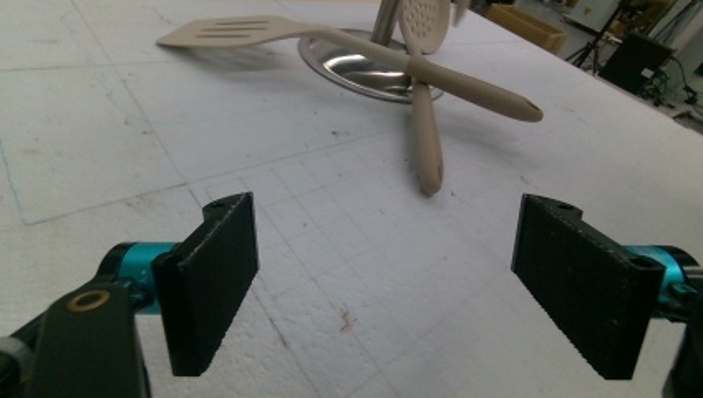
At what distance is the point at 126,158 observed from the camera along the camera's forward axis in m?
0.182

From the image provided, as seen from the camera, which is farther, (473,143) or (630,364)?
(473,143)

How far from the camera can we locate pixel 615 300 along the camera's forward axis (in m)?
0.066

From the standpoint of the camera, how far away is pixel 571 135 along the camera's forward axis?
357mm

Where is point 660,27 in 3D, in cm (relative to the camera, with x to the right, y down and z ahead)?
(246.7, -135.1, 283.9)

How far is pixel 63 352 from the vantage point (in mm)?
48

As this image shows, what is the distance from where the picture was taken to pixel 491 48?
50.8 cm

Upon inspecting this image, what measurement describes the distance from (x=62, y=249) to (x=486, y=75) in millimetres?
422

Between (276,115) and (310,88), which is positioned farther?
(310,88)

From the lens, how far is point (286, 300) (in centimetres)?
14.9

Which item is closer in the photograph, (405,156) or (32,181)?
(32,181)

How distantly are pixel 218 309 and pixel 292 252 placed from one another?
0.091 metres

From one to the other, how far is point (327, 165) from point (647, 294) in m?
0.175

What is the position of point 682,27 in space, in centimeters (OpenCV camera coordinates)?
(241.5, -123.6, 260.5)

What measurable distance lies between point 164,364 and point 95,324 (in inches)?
2.97

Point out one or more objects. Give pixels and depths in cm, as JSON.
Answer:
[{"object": "white mat", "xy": [101, 140], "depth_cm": 18.7}]

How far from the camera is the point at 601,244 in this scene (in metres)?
0.071

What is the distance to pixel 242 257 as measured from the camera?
0.300 ft
